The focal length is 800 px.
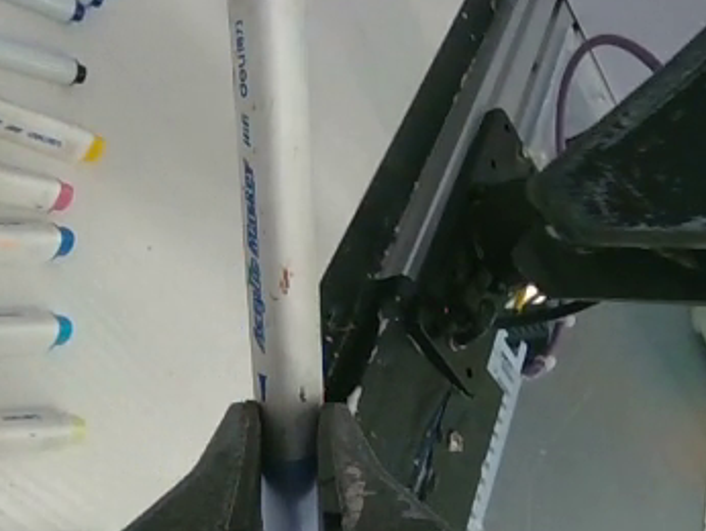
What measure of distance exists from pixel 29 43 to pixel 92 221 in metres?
0.066

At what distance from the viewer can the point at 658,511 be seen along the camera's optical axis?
653mm

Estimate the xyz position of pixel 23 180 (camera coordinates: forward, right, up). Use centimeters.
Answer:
(25.6, -10.8, 2.8)

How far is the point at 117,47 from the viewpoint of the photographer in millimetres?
309

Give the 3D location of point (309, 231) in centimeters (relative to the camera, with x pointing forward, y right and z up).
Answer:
(13.6, -0.8, 0.6)

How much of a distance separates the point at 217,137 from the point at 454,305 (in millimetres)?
176

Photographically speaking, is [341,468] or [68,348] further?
[68,348]

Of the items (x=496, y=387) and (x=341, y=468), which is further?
(x=496, y=387)

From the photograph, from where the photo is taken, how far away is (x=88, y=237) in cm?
28.2

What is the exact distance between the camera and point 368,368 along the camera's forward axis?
15.47 inches

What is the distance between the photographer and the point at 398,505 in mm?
93

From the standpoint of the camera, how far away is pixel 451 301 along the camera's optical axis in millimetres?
452

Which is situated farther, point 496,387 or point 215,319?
point 496,387

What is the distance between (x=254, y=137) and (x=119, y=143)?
18.5 cm

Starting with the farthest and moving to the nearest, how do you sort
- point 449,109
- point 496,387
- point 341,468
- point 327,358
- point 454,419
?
point 449,109 > point 496,387 > point 454,419 > point 327,358 > point 341,468

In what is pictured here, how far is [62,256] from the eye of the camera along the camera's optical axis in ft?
0.893

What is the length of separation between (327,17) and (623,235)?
0.334 metres

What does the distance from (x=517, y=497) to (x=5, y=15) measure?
381 mm

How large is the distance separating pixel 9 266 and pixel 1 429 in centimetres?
5.4

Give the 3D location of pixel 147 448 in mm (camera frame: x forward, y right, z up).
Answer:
(285, -75, -67)

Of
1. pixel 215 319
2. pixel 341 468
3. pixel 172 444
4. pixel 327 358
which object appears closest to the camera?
pixel 341 468

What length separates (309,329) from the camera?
0.452 feet

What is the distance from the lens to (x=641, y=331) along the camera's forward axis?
0.696 m
